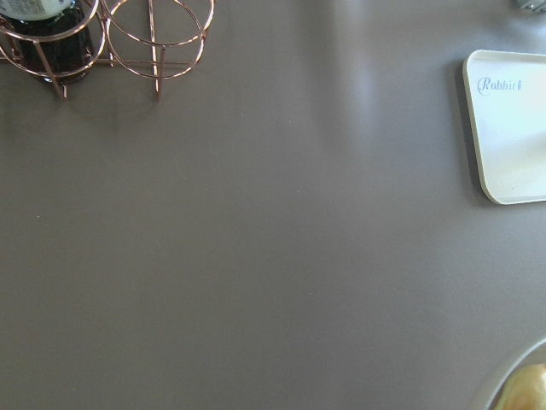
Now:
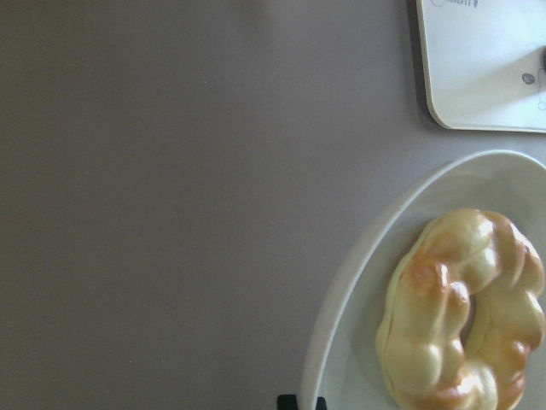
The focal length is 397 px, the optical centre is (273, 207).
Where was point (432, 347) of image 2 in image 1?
out of view
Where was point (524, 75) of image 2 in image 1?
out of view
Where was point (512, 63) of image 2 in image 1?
out of view
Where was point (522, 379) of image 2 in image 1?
out of view
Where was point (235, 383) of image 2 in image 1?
out of view
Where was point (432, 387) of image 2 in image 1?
out of view
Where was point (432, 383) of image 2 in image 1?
out of view
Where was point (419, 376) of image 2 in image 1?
out of view
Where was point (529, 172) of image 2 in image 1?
out of view
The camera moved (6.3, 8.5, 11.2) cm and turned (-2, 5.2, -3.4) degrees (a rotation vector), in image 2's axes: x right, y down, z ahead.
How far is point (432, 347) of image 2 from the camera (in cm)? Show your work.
In image 1: out of view, so can't triangulate
Estimated depth: about 16.4 cm
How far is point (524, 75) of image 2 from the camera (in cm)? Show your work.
In image 1: out of view, so can't triangulate
Estimated depth: about 54.2 cm
